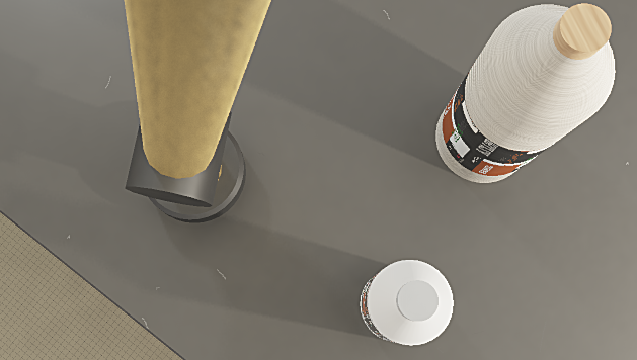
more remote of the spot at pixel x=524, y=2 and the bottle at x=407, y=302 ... the spot at pixel x=524, y=2
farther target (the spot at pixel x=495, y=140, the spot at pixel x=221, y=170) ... the spot at pixel x=221, y=170
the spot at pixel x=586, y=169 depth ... 82.7cm
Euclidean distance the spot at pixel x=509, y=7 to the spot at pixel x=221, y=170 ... 32.2cm
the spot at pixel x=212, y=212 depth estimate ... 78.4cm
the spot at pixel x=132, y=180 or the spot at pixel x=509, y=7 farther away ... the spot at pixel x=509, y=7
